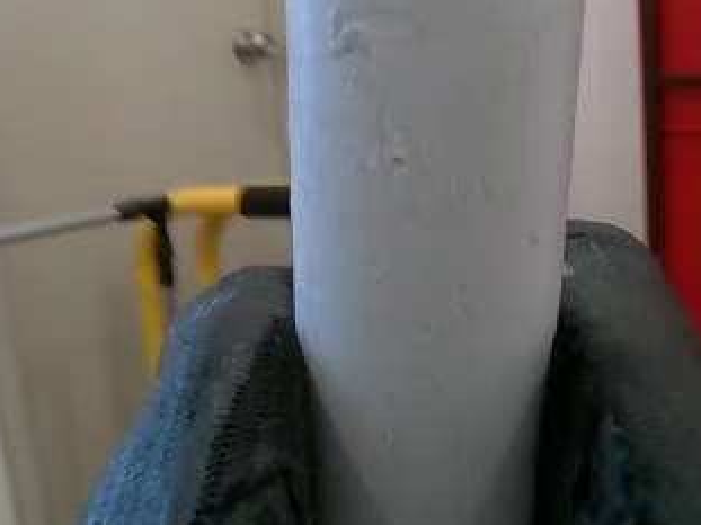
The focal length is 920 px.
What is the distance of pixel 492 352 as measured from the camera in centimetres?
7.0

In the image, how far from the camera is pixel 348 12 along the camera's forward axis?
0.206 ft

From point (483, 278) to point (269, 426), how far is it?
1.9 centimetres

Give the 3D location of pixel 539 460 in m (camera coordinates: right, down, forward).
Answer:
(0.016, 0.016, 0.078)

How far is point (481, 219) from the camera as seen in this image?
0.216 ft

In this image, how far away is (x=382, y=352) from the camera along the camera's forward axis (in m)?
0.070

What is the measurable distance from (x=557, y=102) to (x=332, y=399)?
2.9 centimetres

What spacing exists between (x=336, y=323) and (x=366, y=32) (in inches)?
0.87

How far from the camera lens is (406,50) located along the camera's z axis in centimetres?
6.2

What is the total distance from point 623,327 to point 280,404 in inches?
1.09

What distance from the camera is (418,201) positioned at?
0.215 feet

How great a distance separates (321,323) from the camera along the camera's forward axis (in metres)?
0.072

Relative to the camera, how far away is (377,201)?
66 mm

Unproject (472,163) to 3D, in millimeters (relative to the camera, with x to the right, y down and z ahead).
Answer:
(9, -7, 64)

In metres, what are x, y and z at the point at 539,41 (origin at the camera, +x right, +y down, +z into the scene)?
(0.013, -0.015, 0.064)

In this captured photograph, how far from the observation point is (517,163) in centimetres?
6.6
